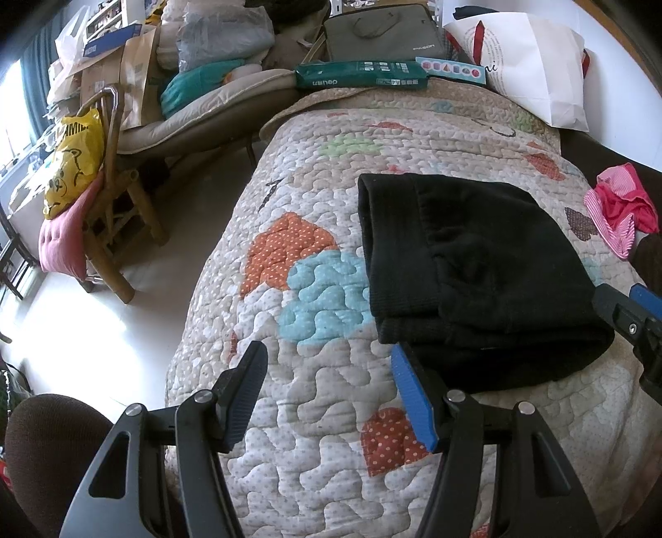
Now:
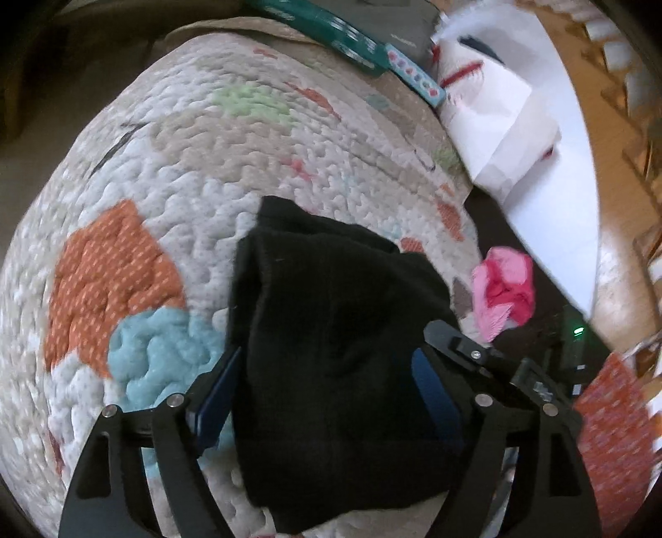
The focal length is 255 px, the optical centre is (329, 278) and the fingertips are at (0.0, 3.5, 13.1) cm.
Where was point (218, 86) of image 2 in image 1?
[318, 145]
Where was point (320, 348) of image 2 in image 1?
[420, 225]
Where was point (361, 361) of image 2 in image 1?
[454, 233]
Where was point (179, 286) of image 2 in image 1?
[331, 239]
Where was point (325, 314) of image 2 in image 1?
[417, 205]
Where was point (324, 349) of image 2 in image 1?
[423, 225]
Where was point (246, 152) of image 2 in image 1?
[354, 171]
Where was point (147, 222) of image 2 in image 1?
[304, 217]
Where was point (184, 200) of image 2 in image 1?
[324, 203]
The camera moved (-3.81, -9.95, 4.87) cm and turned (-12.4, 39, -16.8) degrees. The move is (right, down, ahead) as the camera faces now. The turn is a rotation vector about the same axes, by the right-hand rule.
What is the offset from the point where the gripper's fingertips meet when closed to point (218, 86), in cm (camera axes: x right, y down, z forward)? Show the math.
Same point in image 1: (318, 145)
Lens distortion: too large to triangulate
Depth ≈ 18.3 cm
Right of the camera ≈ -11.2 cm
Down from the camera ≈ -19.3 cm
From the fingertips = (right, down, depth) - fingertips = (-11.2, -19.3, 18.3) - (0.0, 3.5, 13.1) = (-11.2, -22.8, 5.2) cm
Is that point where the fingertips would close? no
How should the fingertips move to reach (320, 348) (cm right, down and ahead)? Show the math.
Same point in image 1: (420, 225)
Lens distortion: small
Without the rotation = (420, 225) rotated by (12.4, -39, 16.8) degrees = (263, 168)
Disparity in y = 168 - 348 = -180 px
Pixels from centre = 168 - 278 = -110 px
Depth = (focal length · move down - pixels from centre · move ahead) / disparity = (255 · (-9.95) - (-110) · 4.87) / (-180) = (-2537.25 - (-535.7)) / (-180) = -2001.55 / (-180) = 11.1 cm
Right of the camera = (x - centre x) · depth / focal length = (320 - 329) · 11.1 / 255 = -0.4 cm
Down from the camera = (y - centre y) · depth / focal length = (348 - 278) · 11.1 / 255 = 3.0 cm
From the fingertips = (right, down, depth) - fingertips = (-0.4, 3.0, 11.1) - (0.0, 3.5, 13.1) = (-0.4, -0.5, -2.0) cm
Is that point where the fingertips would close? yes
